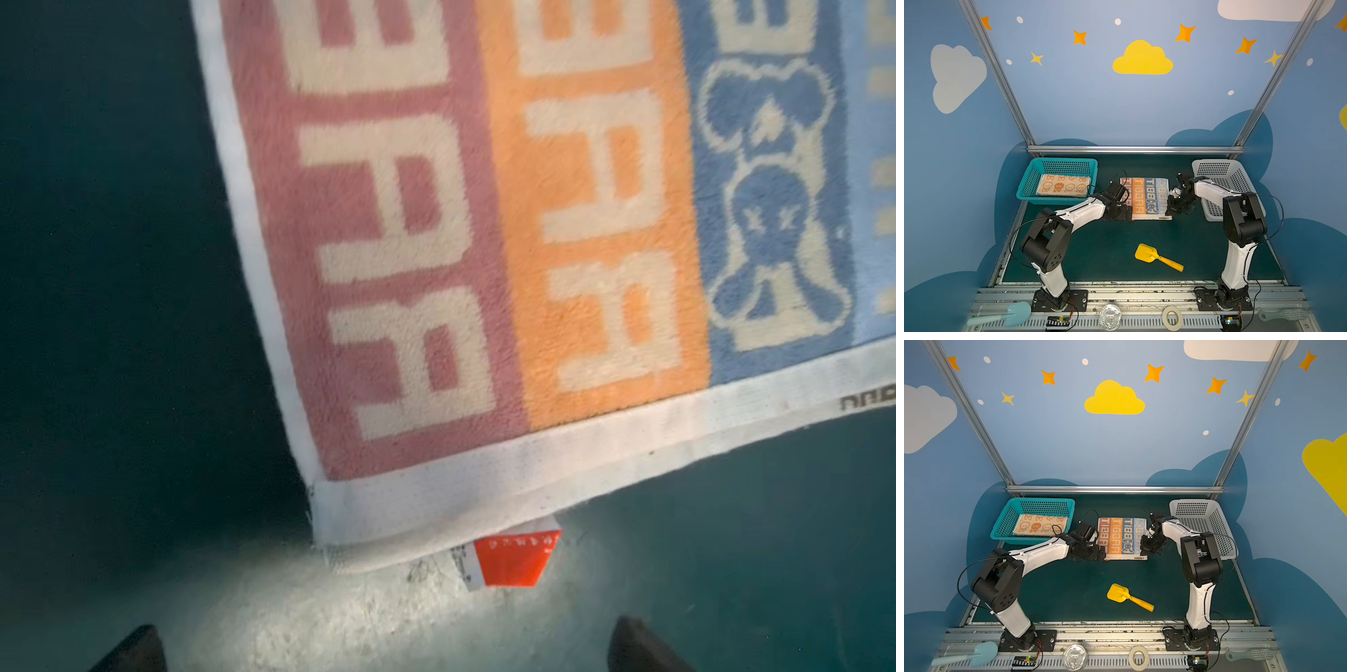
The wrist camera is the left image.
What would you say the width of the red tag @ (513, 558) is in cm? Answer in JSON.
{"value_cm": 1.6}
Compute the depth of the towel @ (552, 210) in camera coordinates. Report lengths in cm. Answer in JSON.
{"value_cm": 12.6}
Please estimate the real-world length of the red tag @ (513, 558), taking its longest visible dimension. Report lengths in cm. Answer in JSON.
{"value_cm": 2.9}
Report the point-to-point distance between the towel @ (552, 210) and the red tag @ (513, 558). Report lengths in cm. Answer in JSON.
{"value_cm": 9.3}
